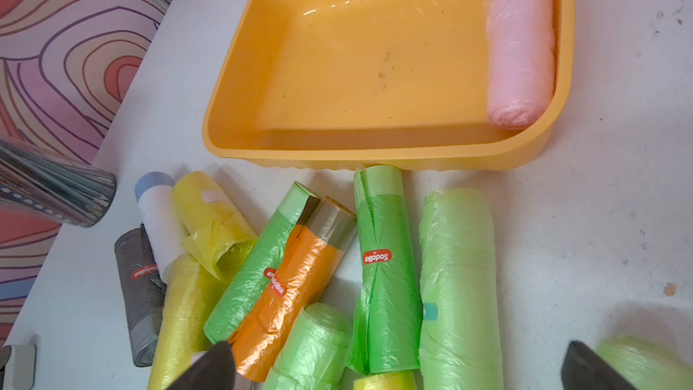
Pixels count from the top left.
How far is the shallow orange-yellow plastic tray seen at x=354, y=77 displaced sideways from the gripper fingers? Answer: 5.3 centimetres to the left
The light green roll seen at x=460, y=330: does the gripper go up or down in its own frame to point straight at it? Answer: down
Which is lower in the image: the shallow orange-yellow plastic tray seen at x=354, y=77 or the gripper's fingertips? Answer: the gripper's fingertips
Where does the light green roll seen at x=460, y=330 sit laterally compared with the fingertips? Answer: 3.9 centimetres to the right
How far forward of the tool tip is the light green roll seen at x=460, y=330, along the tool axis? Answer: 8.9 centimetres
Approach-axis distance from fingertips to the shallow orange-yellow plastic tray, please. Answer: 33.8 centimetres
